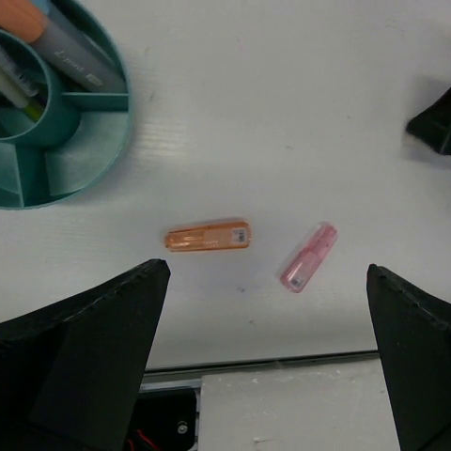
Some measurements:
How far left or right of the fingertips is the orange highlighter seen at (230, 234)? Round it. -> 0.05 m to the left
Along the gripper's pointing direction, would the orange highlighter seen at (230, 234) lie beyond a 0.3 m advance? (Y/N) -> N
